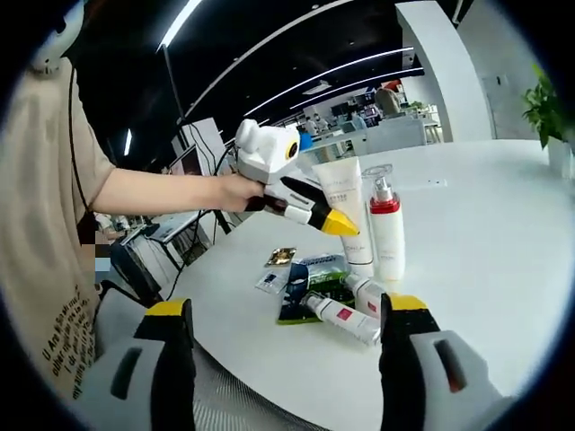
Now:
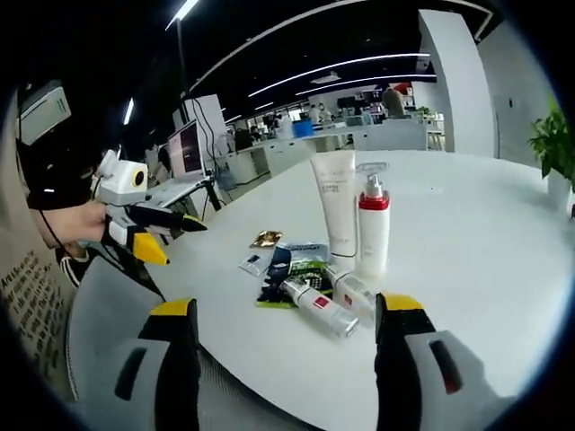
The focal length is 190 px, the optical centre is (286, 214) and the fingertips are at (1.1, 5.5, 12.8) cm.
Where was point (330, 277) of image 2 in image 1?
[350, 287]
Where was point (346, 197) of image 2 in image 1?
[355, 204]
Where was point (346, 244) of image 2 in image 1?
[362, 252]
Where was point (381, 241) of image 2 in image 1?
[397, 244]
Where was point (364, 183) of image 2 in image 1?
[372, 188]
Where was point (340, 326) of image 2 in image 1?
[368, 335]
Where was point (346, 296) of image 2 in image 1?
[369, 304]
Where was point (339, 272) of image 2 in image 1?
[358, 281]
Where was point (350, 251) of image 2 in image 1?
[367, 258]
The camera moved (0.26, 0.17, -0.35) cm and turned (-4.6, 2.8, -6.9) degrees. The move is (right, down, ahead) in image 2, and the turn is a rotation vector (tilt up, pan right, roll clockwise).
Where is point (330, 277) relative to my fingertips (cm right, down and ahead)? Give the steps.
Same point in image 1: (350, 287)
Lens distortion: small
Without the rotation = (350, 287) rotated by (4.6, -2.8, 6.9) degrees = (330, 275)
Parallax in y = 275 - 277 = -2 px, too small to triangulate
Depth by eye ~ 26.1 cm
Right of the camera ~ 6.4 cm
Down from the camera ~ 9.3 cm
Offset = (right, down, depth) - fingertips = (6.4, 9.3, 26.1) - (1.1, 5.5, 12.8) = (5.3, 3.8, 13.3) cm
Would the fingertips close on that exact spot? no
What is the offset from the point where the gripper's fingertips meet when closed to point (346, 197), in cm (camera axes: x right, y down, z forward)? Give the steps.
Same point in image 1: (355, 204)
Lens distortion: small
Without the rotation = (355, 204) rotated by (4.6, -2.8, 6.9) degrees = (347, 197)
Parallax in x = 347 - 346 = 1 px, too small to triangulate
Depth by eye ~ 23.2 cm
Right of the camera ~ 7.7 cm
Down from the camera ~ -2.2 cm
Offset = (right, down, depth) - fingertips = (7.7, -2.2, 23.2) - (1.1, 5.5, 12.8) = (6.6, -7.7, 10.4) cm
Would the fingertips close on that exact spot? no
